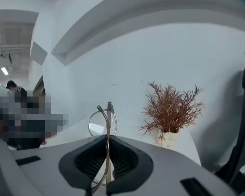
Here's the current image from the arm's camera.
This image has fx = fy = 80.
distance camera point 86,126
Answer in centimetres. 50.1 centimetres
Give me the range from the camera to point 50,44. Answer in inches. 18.0 inches
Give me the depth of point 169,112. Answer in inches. 10.6 inches
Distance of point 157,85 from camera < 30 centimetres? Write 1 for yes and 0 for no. 0
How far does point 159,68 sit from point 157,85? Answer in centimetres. 8.1 centimetres
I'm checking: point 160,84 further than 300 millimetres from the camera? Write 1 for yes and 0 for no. 1
